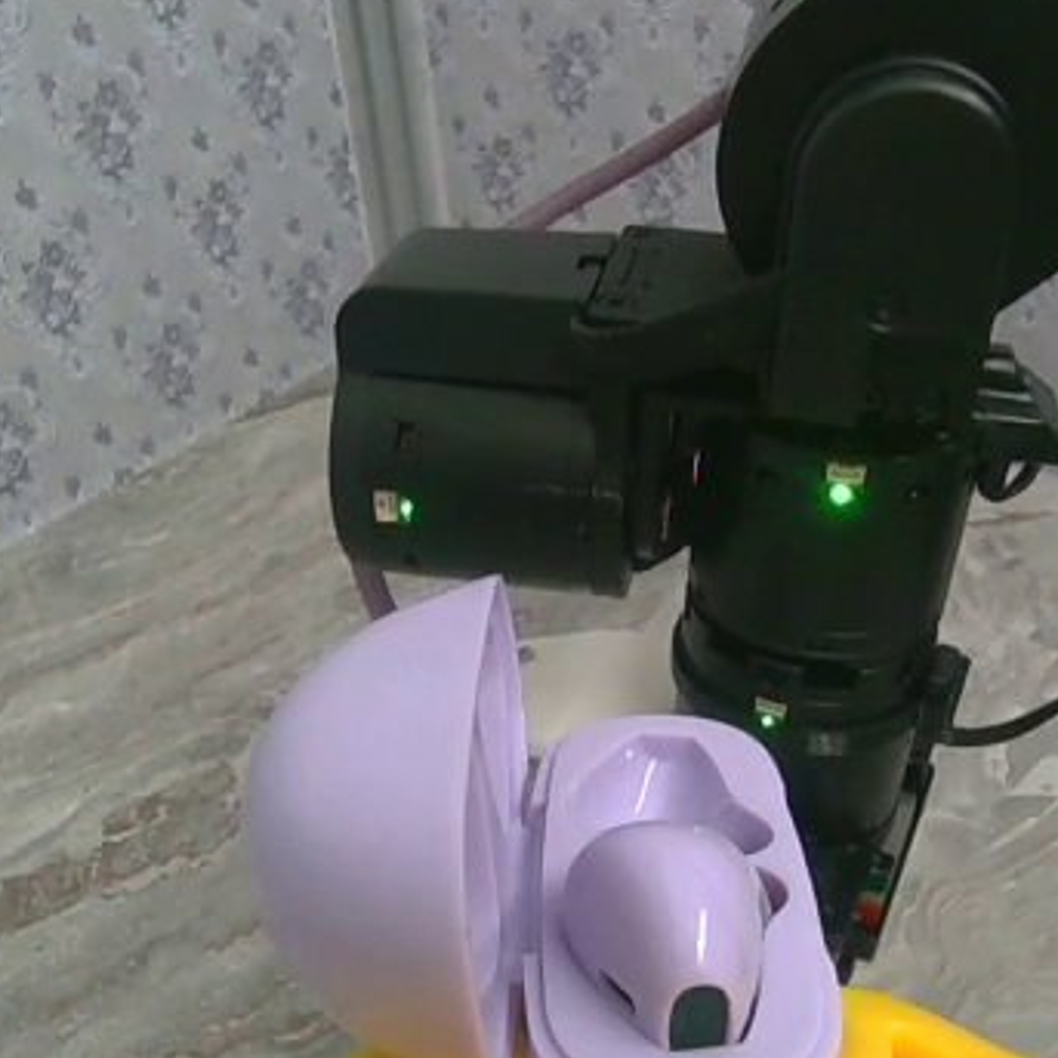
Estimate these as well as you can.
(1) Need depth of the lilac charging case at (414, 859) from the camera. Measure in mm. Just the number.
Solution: 69
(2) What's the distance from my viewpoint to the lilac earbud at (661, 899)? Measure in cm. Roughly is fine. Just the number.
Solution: 7
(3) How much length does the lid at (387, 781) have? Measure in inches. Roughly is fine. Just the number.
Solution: 1
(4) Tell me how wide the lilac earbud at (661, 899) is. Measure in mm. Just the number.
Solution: 13
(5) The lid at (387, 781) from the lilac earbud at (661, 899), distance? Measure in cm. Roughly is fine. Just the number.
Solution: 2
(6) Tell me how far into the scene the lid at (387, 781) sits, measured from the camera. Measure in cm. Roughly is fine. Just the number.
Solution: 7
